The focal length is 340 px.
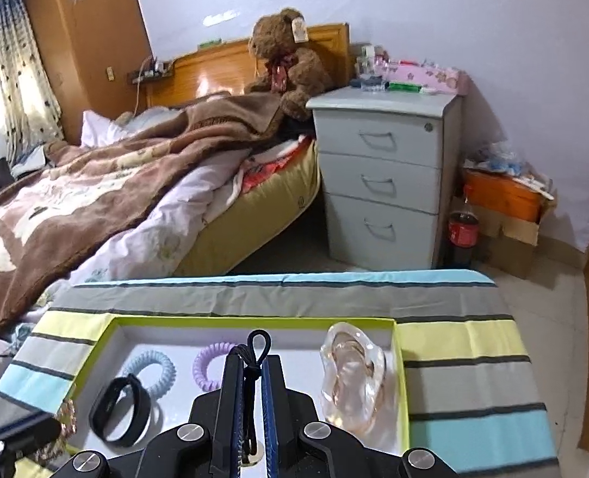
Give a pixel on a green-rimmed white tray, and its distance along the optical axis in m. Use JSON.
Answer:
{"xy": [400, 385], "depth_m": 0.217}

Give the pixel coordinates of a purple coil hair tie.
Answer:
[203, 364]

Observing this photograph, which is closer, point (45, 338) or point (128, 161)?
point (45, 338)

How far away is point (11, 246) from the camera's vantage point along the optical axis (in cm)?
73.6

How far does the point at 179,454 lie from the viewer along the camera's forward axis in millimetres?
61

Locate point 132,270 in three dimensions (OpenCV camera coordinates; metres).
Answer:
(-0.307, 0.055, 0.584)

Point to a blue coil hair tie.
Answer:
(165, 369)

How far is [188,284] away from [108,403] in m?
0.182

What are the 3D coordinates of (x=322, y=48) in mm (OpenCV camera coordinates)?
(136, -769, 1188)

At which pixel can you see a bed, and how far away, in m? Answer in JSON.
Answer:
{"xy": [61, 222], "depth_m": 0.707}

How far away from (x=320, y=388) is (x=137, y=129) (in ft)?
5.434

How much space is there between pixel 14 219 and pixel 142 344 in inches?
39.14

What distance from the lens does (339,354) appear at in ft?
0.788

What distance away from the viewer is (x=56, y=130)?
206.8 cm

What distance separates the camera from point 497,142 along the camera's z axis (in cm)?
104.3

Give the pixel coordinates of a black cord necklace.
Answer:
[258, 344]

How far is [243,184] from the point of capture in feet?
3.001

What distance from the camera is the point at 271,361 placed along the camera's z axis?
110 mm

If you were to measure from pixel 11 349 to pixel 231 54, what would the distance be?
1.580m

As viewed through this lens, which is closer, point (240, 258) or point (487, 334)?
point (487, 334)

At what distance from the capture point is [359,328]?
0.901ft

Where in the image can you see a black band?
[121,415]

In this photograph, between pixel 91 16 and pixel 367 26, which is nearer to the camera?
pixel 367 26
